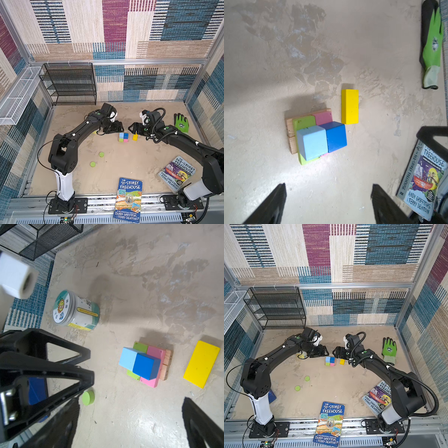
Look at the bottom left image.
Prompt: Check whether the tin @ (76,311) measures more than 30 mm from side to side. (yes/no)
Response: yes

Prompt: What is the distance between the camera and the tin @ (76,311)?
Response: 11.6 in

